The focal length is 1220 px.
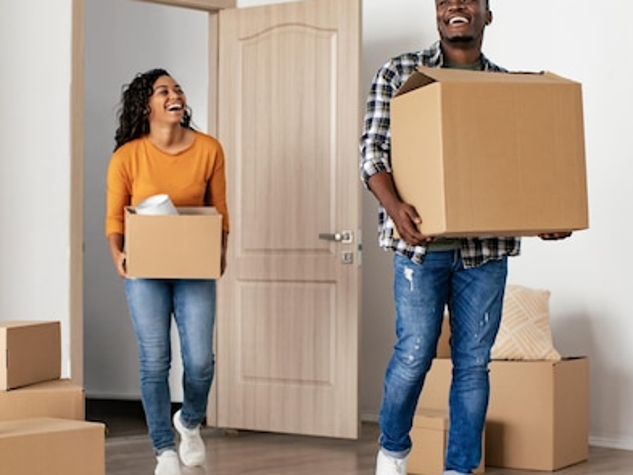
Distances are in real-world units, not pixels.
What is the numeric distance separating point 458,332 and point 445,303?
0.28 feet

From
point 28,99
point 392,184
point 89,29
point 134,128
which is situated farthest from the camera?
point 89,29

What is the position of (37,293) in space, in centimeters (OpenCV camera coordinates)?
(-110, 22, 480)

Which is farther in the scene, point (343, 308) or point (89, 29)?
point (89, 29)

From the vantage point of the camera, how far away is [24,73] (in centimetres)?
479

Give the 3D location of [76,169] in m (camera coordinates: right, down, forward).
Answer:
(-0.96, -0.27, 4.87)

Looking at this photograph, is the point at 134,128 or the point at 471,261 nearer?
the point at 471,261

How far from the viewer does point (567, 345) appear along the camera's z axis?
4946 mm

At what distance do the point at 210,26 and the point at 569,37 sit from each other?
1.57 metres

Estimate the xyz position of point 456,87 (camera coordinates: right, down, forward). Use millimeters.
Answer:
(328, -350, 2853)

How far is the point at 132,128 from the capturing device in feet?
12.9

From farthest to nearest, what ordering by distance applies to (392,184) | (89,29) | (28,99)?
(89,29) > (28,99) > (392,184)

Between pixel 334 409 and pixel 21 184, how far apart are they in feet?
5.07

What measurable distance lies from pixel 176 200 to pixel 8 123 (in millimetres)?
1203

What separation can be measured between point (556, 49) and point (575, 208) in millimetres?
2211

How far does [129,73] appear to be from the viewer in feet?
21.6

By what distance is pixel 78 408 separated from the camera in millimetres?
3232

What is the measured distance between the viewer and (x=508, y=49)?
5177 millimetres

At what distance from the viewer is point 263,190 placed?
5196 mm

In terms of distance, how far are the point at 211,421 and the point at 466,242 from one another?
7.91ft

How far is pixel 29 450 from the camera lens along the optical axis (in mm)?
2829

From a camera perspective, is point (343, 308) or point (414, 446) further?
point (343, 308)

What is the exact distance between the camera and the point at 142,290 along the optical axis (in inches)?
150
